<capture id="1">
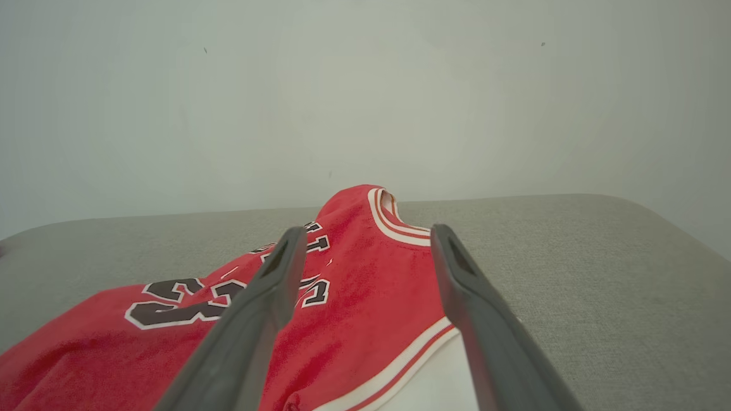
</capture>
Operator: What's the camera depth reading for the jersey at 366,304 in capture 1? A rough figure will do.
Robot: 25 cm
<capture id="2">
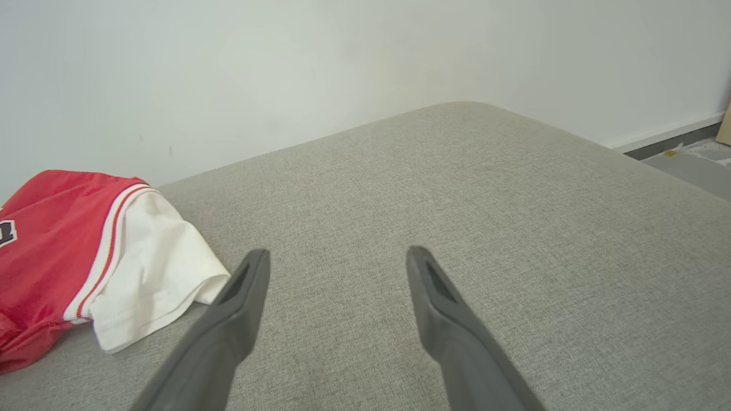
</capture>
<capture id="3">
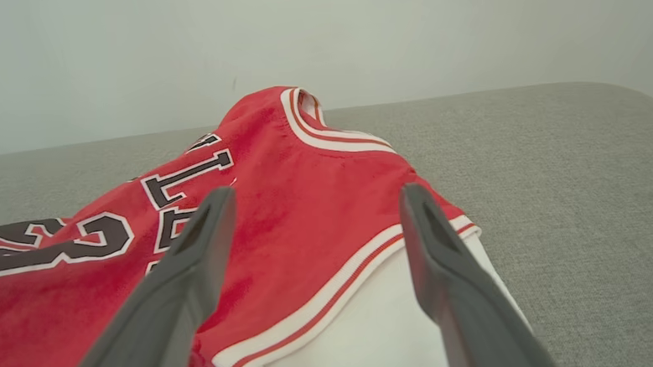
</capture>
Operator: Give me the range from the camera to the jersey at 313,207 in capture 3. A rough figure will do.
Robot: 27 cm
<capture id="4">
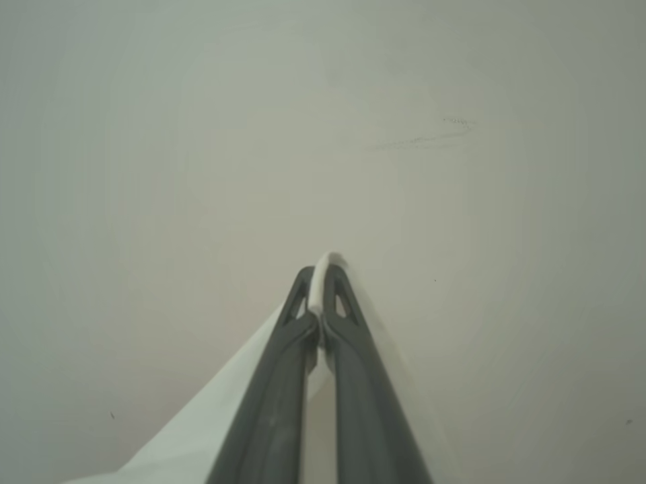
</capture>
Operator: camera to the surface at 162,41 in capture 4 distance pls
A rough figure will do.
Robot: 42 cm
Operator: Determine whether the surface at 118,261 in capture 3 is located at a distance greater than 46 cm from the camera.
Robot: no
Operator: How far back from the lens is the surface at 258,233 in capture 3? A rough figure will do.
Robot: 26 cm
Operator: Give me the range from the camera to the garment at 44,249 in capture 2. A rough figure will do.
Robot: 22 cm
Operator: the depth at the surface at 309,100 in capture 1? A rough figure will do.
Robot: 60 cm
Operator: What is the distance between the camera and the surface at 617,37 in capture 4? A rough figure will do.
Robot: 34 cm
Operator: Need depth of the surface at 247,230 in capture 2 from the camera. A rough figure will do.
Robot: 28 cm
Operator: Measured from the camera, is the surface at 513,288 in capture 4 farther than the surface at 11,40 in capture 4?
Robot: no
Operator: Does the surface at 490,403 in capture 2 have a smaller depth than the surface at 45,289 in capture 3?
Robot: yes
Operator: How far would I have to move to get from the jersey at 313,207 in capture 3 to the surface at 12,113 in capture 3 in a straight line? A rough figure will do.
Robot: 65 cm
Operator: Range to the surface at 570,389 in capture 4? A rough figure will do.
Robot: 36 cm
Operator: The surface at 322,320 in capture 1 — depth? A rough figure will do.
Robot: 23 cm
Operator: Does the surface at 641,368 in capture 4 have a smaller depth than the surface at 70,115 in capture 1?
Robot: yes
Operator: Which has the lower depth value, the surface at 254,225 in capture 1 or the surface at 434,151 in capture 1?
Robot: the surface at 254,225 in capture 1
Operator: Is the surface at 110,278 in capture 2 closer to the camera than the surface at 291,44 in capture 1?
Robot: yes
